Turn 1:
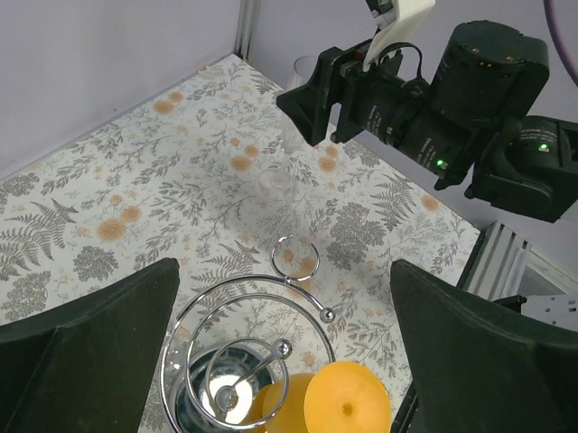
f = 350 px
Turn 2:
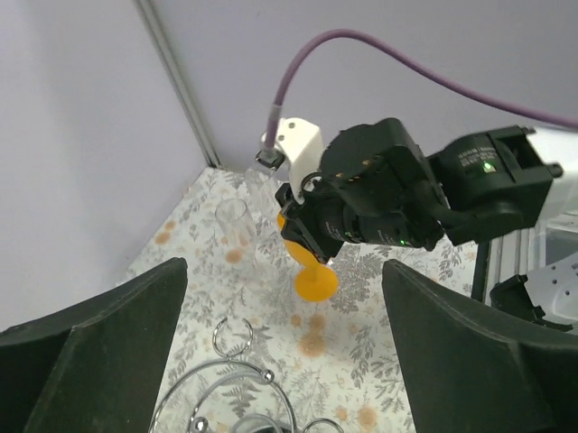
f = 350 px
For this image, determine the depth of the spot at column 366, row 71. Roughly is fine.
approximately 0.65m
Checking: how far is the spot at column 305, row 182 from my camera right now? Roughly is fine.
approximately 0.35m
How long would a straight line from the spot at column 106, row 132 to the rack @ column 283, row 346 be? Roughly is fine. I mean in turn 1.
approximately 0.59m
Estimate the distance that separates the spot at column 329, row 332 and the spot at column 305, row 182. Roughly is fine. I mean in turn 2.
approximately 0.37m
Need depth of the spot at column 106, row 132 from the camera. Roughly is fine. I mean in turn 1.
approximately 0.65m
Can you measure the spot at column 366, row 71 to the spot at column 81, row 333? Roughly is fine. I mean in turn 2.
approximately 0.67m
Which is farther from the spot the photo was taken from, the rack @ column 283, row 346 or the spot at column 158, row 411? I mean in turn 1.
the spot at column 158, row 411
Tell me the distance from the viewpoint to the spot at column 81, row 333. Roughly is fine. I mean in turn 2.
approximately 0.07m
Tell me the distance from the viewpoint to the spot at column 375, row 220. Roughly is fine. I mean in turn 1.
approximately 0.70m
